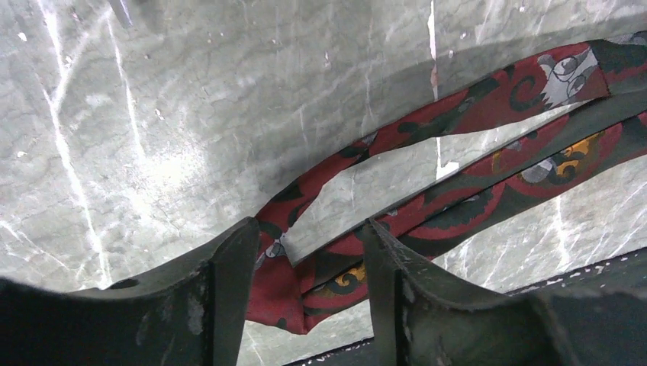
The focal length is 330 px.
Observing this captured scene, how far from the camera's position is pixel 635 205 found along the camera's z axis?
0.767 feet

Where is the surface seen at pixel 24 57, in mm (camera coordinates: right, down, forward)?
(-110, -47, 121)

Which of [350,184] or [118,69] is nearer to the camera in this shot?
[118,69]

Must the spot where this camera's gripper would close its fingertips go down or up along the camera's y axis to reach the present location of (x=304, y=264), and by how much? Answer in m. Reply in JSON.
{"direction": "down", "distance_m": 0.030}

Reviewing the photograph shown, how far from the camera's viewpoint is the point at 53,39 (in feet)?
0.392

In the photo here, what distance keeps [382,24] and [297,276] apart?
141 millimetres

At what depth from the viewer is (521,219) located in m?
0.218

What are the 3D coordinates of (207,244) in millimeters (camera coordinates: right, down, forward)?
(-38, 20, 109)

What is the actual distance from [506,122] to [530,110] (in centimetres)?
1.3

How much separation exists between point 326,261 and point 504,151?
11.9 cm

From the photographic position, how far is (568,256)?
249 mm

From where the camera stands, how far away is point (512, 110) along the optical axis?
0.169 m

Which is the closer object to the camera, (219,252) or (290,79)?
(219,252)

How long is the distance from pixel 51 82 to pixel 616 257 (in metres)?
0.381

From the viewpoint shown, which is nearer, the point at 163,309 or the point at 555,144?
the point at 163,309

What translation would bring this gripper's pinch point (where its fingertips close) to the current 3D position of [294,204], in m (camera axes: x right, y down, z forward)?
(-0.008, -0.007, 0.021)

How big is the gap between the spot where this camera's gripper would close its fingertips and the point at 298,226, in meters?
0.036

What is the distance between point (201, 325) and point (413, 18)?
0.140 m

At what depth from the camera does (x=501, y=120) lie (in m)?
0.172

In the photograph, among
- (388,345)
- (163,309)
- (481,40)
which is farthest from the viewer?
(481,40)

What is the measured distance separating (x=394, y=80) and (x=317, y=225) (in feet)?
0.286

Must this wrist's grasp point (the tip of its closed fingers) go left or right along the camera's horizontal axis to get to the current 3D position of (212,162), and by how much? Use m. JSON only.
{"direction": "left", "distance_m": 0.046}

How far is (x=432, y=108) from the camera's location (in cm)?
16.0

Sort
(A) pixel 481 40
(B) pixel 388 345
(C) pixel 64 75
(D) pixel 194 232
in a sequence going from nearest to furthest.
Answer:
(B) pixel 388 345
(C) pixel 64 75
(A) pixel 481 40
(D) pixel 194 232

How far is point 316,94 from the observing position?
0.149m

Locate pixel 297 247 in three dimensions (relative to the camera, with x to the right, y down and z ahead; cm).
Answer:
(-1.5, 3.6, 19.3)

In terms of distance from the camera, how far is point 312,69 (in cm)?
14.3
